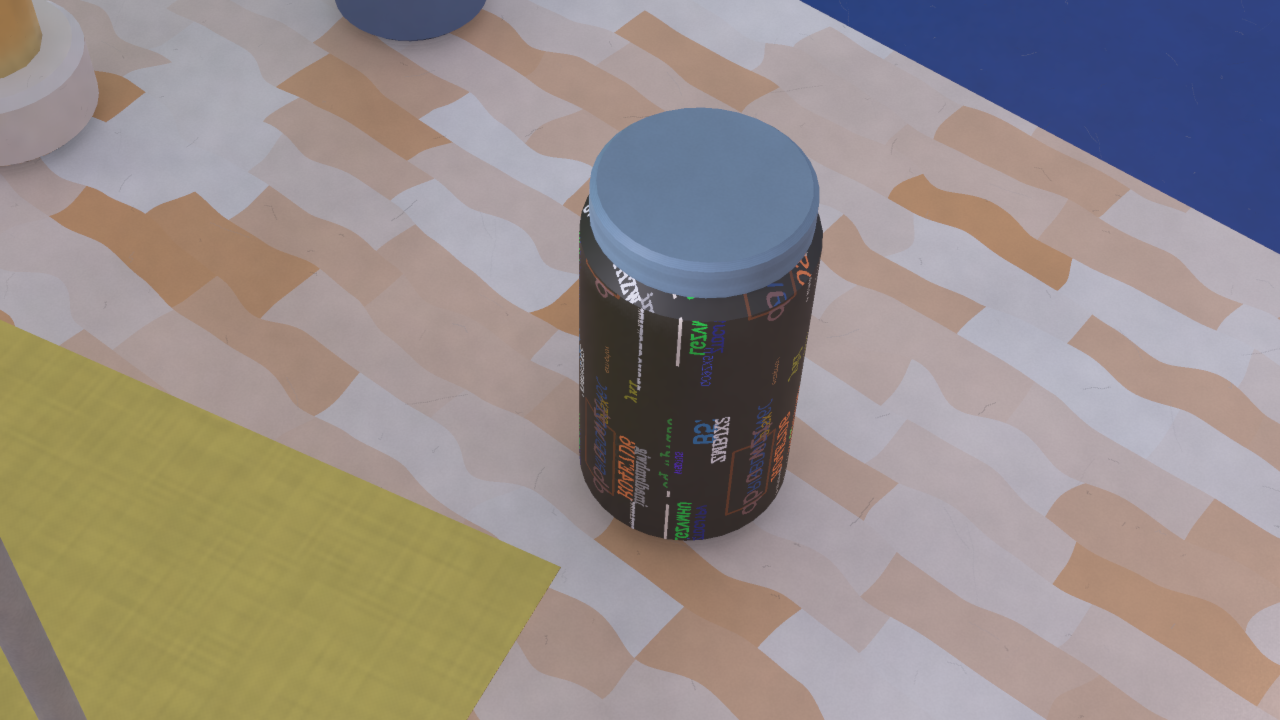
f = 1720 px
> Judge whether the jar at pixel (694,319) lies more than 20 centimetres away from the camera. Yes or no?
Yes
> how far is it the point at (408,73) to the jar at pixel (694,319)
29.1 centimetres
> Which of the point at (1045,19) or the point at (19,678) is the shorter distance from the camera?
The point at (19,678)
> Quick one: depth of the point at (639,197)?
49.8 centimetres
> How far is the point at (802,240) from me, looking through this camera?
49.4 centimetres
> Work out how far the point at (389,284) is from the camera's viewpoint.
66.2 centimetres
> Estimate the distance between the camera and the point at (408,73).
73.8 centimetres
> what's the real distance the point at (359,12) to the point at (1045,19)
127.1 centimetres
